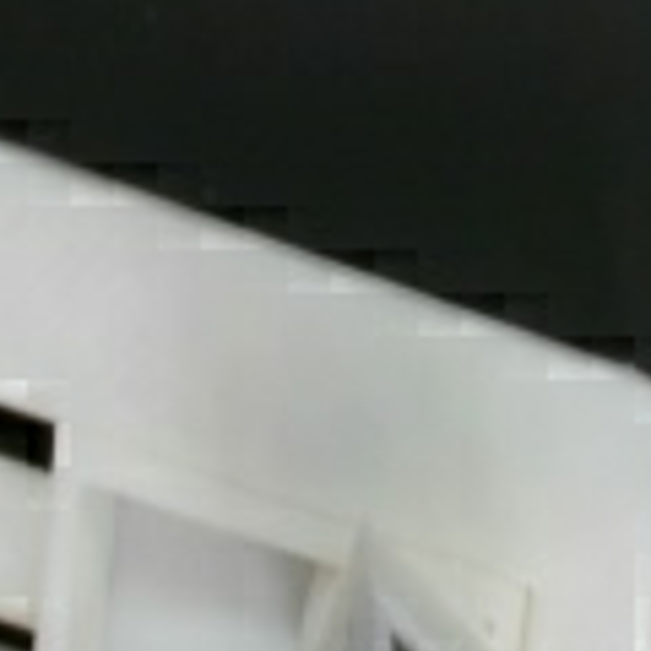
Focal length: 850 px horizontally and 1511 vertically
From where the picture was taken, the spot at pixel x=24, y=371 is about 13.2 cm away.
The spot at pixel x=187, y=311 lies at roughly 13.0 cm from the camera.
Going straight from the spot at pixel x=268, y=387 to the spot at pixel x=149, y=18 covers 5.0 cm.
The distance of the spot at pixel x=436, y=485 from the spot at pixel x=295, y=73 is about 5.3 cm.
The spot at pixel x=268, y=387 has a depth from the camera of 13.0 cm.
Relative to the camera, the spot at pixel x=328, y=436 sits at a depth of 13.0 cm.
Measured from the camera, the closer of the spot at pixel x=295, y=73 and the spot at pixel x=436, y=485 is the spot at pixel x=436, y=485.
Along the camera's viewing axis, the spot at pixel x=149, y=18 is 15.7 cm out.
